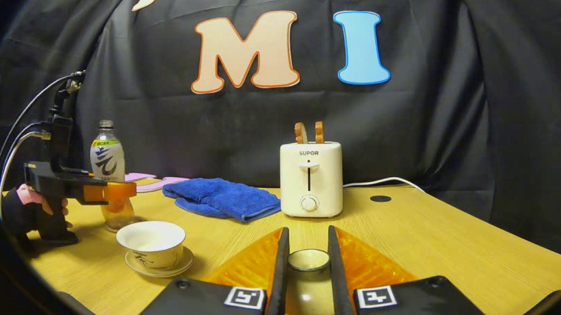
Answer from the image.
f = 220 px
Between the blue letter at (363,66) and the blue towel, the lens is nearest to the blue towel.
